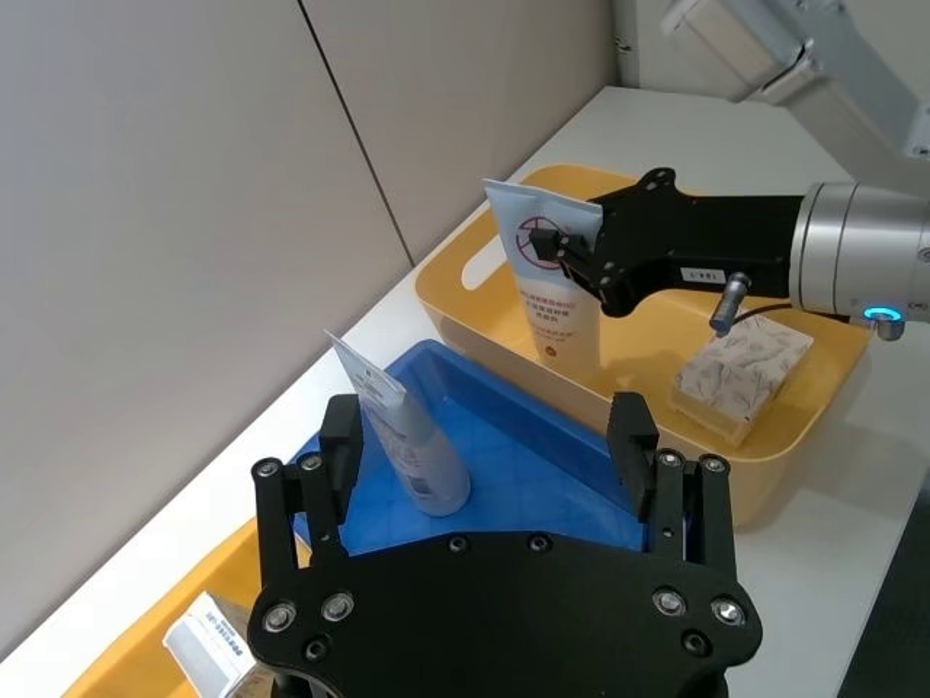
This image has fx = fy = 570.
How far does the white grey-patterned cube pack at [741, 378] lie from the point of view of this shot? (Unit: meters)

0.422 m

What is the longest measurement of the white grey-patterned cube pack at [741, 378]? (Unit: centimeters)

9.9 cm

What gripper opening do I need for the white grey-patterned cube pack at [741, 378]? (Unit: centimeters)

6.2 cm

